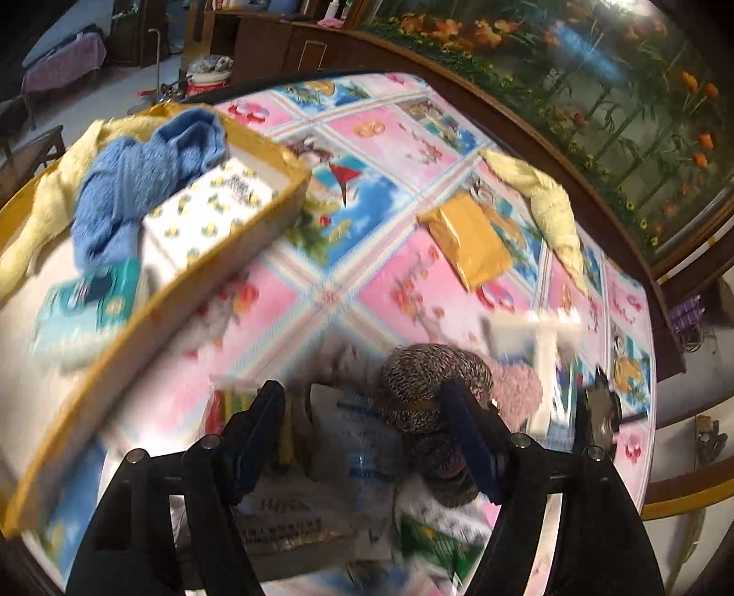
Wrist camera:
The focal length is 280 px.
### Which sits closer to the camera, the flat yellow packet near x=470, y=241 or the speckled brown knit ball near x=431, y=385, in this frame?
speckled brown knit ball

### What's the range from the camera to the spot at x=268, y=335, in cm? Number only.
14.3

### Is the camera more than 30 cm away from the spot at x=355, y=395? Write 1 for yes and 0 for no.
0

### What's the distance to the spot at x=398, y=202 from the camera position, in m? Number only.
0.225

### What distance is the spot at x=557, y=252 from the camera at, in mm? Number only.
291

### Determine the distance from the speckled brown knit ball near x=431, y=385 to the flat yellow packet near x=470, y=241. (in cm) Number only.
13.1

